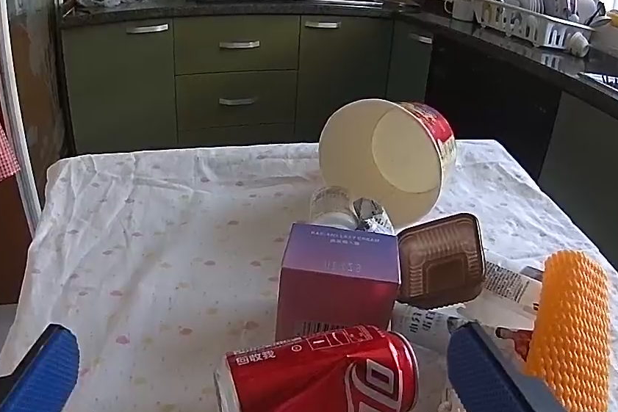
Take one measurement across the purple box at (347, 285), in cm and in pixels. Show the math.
Real size ≈ 7.8 cm
Endpoints: (279, 280), (398, 289)
Size in pixels = √((398 - 279)² + (289 - 280)²) = 119 px
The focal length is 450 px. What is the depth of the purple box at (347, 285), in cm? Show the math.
Depth = focal length · real size / size in pixels = 450 · 7.8 / 119 = 29.5 cm
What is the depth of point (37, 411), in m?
0.084
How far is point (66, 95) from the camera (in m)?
1.644
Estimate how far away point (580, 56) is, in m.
1.194
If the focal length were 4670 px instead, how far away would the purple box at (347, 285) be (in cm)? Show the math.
Depth = focal length · real size / size in pixels = 4670 · 7.8 / 119 = 306.1 cm
